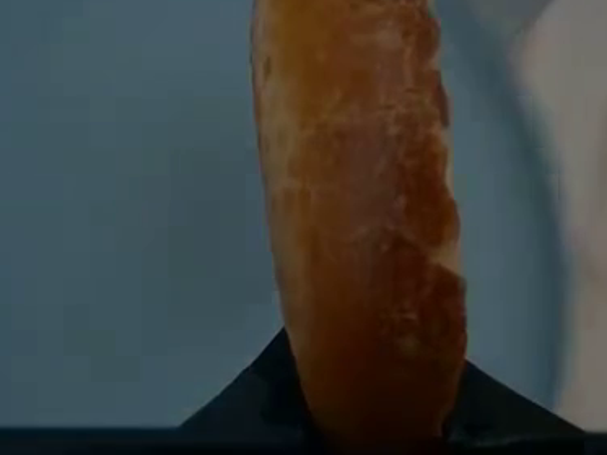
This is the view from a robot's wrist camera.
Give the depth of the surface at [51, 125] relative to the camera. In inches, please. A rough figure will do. Approx. 6 in.
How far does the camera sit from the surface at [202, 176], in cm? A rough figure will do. Approx. 16 cm.
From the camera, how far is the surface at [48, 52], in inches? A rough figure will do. Approx. 6 in.
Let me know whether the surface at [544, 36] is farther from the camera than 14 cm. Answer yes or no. Yes.
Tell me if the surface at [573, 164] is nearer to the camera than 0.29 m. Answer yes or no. Yes.
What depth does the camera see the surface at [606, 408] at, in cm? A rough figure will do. Approx. 22 cm.
